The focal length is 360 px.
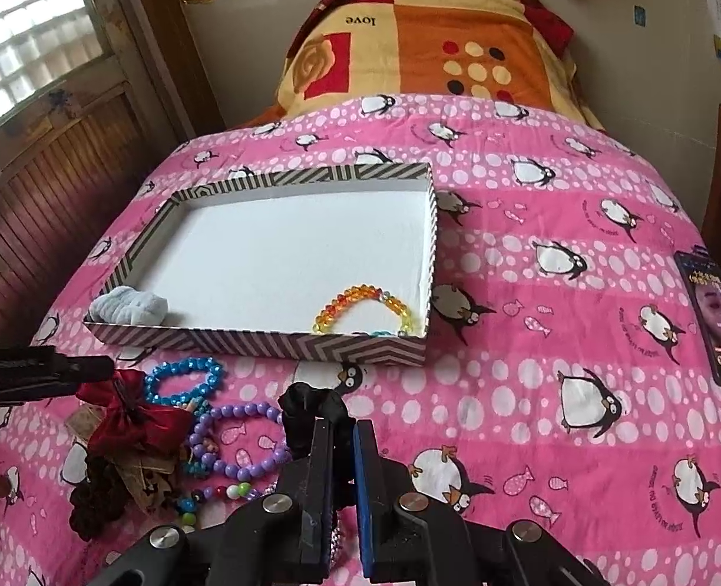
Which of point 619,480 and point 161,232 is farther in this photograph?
point 161,232

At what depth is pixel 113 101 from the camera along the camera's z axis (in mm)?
546

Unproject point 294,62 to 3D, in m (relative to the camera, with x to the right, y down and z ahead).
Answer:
(-0.115, -0.453, 0.595)

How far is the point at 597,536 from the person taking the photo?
0.146m

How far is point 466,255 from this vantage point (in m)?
0.317

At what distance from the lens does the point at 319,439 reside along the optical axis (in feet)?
0.337

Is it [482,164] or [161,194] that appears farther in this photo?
[161,194]

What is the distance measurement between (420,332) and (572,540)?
17.9 centimetres

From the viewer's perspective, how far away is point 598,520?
15.2cm

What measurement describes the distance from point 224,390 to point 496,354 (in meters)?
0.203

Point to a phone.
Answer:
(720, 323)

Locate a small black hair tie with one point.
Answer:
(310, 407)

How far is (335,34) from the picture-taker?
21.54 inches

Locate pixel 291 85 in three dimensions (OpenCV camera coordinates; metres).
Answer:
(-0.118, -0.391, 0.591)

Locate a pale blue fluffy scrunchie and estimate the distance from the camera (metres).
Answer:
(127,303), 0.292 metres

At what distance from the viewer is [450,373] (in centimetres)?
24.0

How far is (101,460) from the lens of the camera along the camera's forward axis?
0.653ft

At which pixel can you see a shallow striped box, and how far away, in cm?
[271, 341], 24.5 cm

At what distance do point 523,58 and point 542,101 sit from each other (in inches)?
3.74

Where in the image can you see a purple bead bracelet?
(240, 442)

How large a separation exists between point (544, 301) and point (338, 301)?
169 millimetres
